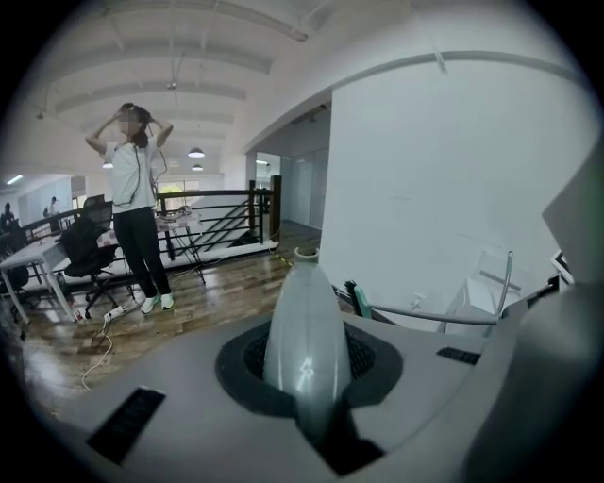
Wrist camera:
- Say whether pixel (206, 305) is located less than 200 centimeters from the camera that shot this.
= yes
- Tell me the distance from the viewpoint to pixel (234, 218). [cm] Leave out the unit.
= 208.2
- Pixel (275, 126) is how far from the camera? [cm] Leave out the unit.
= 204.4
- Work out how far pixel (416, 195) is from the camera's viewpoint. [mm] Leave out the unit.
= 769
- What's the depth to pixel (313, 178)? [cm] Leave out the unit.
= 421.9
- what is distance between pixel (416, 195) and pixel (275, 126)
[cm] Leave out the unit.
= 242.1
